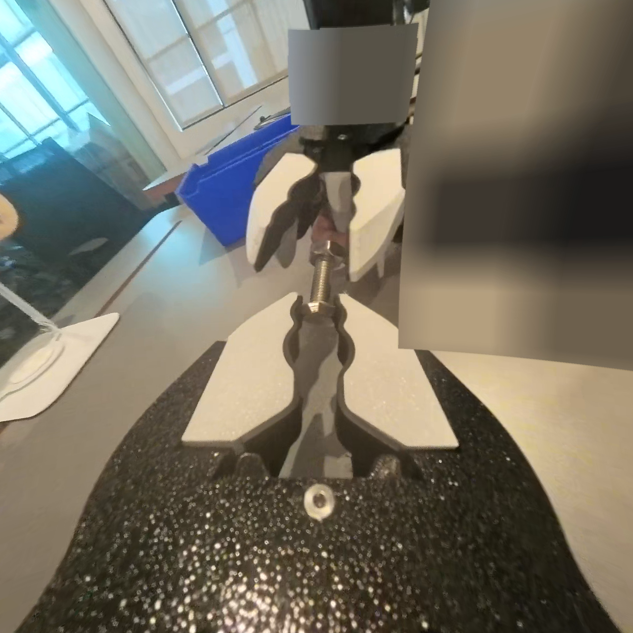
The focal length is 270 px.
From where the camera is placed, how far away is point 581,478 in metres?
0.120

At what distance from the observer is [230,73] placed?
3.242 m

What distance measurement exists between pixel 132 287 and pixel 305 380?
0.437 metres

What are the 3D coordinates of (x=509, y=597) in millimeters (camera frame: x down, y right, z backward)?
(42, 29, -39)

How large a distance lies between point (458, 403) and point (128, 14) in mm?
4897

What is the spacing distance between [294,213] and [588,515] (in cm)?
20.0

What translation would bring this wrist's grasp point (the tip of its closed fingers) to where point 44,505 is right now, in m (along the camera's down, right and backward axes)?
(0.164, -0.223, -0.074)

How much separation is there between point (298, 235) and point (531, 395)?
17.6cm

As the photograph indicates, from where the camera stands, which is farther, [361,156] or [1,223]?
[1,223]

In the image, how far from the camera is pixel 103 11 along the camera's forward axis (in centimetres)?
288.7

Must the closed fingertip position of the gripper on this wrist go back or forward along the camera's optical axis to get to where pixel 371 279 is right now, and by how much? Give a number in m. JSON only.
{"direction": "forward", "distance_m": 0.119}

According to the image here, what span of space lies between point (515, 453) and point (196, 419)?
3.06 inches

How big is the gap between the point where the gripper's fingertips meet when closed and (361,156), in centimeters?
10.4

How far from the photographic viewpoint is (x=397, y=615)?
0.124ft

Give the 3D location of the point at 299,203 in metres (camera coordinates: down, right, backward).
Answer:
(-0.070, -0.011, -0.165)

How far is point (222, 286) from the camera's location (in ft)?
1.195

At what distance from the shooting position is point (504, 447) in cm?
6.3

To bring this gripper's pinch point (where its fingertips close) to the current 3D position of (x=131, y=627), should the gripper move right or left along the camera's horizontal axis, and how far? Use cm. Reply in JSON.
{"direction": "left", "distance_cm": 2.6}

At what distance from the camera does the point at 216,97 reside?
134.51 inches

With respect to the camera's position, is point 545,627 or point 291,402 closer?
point 545,627

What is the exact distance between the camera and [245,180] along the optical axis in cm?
38.5

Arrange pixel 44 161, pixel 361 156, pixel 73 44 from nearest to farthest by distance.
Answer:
pixel 361 156, pixel 44 161, pixel 73 44

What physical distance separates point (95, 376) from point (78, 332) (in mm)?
152

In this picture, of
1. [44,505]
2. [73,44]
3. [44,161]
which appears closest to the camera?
[44,505]

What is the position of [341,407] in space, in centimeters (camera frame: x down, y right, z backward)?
(2.5, 0.7, -7.2)

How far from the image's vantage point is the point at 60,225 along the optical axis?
0.993m
